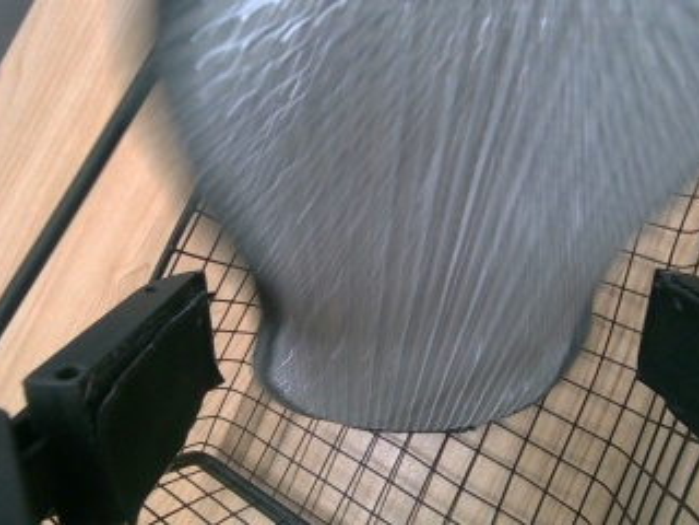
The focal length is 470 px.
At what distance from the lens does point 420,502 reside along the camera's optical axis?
176mm

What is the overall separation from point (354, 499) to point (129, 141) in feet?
0.708

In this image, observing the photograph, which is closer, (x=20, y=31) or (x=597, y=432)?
(x=597, y=432)

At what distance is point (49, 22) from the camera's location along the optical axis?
1.020 feet

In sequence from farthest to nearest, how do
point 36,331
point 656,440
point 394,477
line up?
point 36,331
point 394,477
point 656,440

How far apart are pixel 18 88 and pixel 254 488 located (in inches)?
11.40

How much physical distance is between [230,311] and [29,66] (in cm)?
22.8

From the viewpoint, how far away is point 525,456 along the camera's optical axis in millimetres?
166

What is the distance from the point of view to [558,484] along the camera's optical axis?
0.529 ft

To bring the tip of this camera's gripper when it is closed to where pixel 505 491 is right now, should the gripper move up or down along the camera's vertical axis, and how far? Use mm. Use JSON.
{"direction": "down", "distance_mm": 75}

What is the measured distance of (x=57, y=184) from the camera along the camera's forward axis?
280 millimetres

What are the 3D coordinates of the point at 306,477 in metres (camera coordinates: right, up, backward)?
(-0.017, -0.088, -0.193)

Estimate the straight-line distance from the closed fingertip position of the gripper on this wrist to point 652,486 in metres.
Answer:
0.117

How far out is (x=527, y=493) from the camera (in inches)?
6.45

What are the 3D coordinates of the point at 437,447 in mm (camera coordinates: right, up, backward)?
(34, -70, -177)

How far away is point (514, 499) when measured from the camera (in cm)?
16.5

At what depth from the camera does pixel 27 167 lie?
0.959 feet

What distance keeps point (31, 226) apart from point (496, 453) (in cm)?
27.8

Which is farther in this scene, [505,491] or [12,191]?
[12,191]

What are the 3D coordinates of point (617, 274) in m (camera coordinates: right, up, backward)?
(0.097, -0.004, -0.166)

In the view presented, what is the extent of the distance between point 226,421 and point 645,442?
16.4 cm

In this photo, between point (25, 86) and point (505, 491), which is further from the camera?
point (25, 86)

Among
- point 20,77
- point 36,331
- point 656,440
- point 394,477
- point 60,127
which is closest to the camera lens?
point 656,440

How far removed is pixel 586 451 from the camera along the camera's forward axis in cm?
16.0

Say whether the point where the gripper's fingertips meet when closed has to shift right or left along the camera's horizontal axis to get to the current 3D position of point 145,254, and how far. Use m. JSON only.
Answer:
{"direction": "left", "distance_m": 0.120}

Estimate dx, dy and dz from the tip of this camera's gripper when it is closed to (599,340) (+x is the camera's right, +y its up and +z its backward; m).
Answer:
(0.074, -0.021, -0.053)

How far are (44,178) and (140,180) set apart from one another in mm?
75
